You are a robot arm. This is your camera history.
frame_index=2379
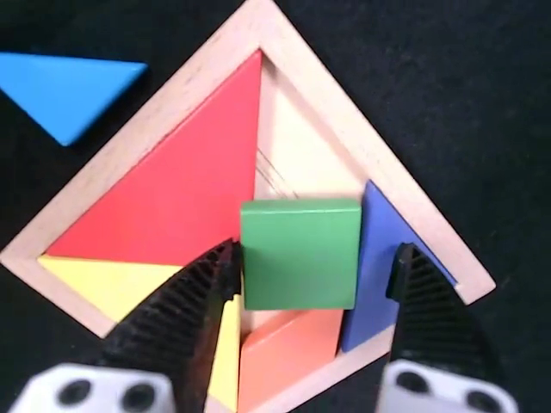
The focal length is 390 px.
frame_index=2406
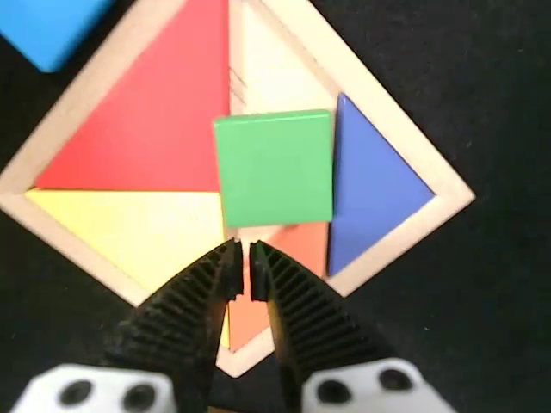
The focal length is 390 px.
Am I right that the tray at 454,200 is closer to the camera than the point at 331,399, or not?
no
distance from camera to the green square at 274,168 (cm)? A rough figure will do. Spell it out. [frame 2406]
thirteen centimetres
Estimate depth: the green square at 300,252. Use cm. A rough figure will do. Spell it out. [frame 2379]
thirteen centimetres
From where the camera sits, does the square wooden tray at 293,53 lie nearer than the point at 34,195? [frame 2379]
yes
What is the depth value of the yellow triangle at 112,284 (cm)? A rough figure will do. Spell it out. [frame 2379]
fourteen centimetres
